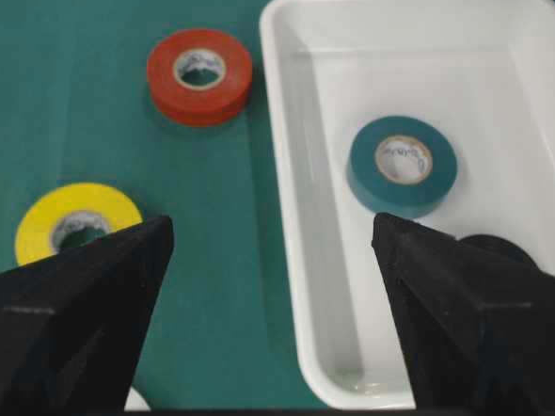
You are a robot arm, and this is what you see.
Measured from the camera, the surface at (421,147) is 40.7 cm away.
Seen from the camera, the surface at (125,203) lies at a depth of 38.1 cm.
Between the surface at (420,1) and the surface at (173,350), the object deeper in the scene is the surface at (420,1).
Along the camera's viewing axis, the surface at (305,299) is 32.2 cm out.
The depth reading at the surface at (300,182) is 39.9 cm.
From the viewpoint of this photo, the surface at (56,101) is 44.5 cm away.
